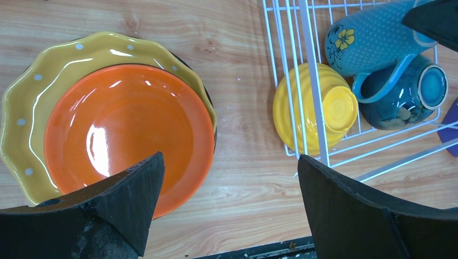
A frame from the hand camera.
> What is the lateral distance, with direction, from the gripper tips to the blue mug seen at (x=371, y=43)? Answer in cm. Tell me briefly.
Something like 15.9 centimetres right.
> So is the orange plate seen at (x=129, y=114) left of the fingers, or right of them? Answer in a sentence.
I'd say left.
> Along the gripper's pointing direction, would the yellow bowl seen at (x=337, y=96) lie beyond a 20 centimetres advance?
no
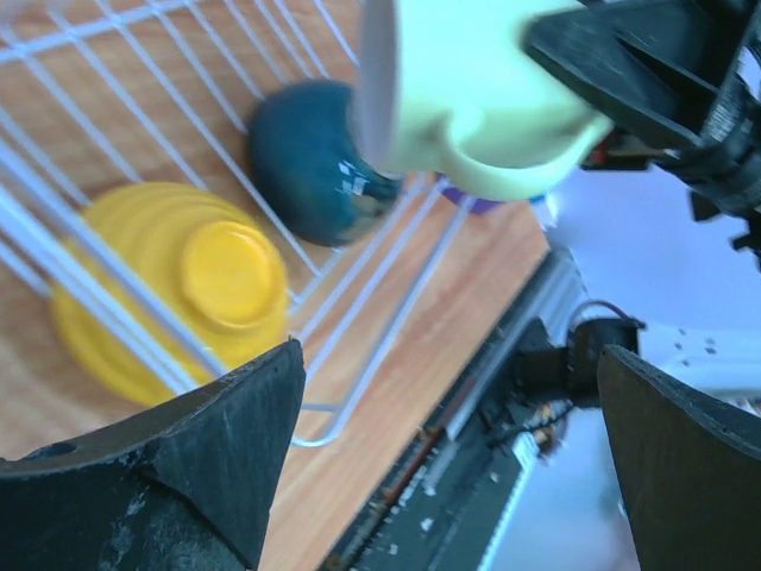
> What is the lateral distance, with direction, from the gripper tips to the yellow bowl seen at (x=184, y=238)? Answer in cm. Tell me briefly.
Something like 12.8 centimetres left.
